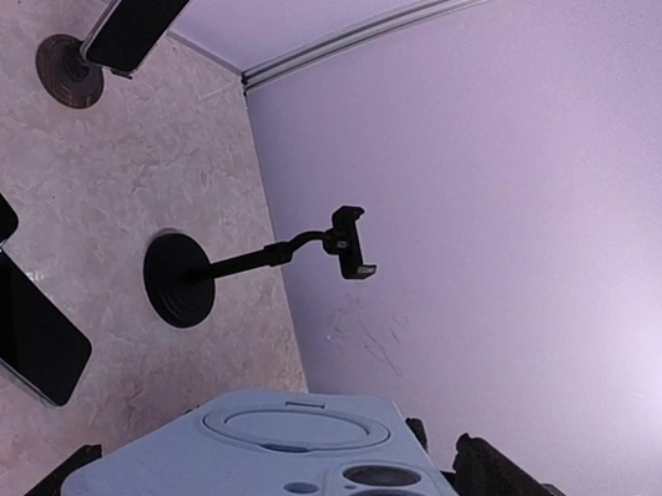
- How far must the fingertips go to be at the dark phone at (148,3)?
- Distance is 0.404 metres.
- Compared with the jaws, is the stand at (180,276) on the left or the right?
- Left.
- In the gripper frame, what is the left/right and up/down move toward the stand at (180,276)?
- The gripper should go 0.111 metres to the left and 0.157 metres down.
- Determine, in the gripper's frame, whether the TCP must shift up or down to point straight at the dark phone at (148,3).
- You'd move up.
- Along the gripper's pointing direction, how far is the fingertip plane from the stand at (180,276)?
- That'd be 0.376 metres.
